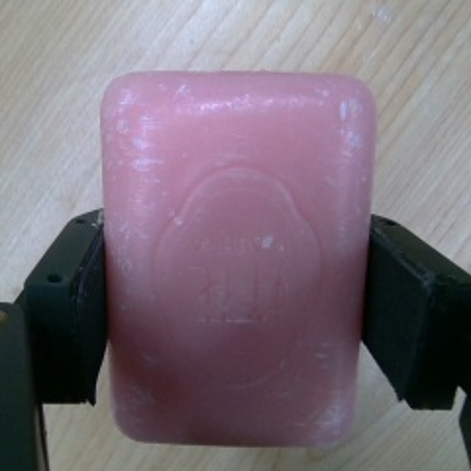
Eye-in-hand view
Along its longest axis, how long is the pink soap bar at pixel (240, 150)? Round it. Answer in a sentence. The longest visible dimension of the pink soap bar at pixel (240, 150) is 0.07 meters.
How wide is the pink soap bar at pixel (240, 150) from the gripper's point of view? Round it. Answer in a sentence. Width-wise, the pink soap bar at pixel (240, 150) comes in at 0.05 meters.
